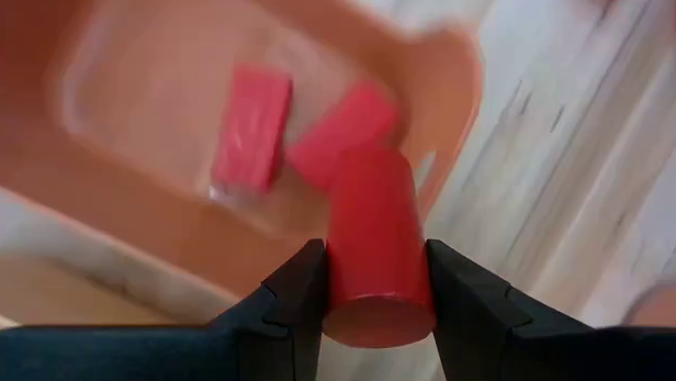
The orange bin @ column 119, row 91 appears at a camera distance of 20cm.
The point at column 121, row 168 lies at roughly 20cm from the camera.
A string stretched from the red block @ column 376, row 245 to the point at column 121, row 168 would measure 17cm.
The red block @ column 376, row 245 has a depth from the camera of 9cm.
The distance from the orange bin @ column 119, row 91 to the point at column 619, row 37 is 33cm.
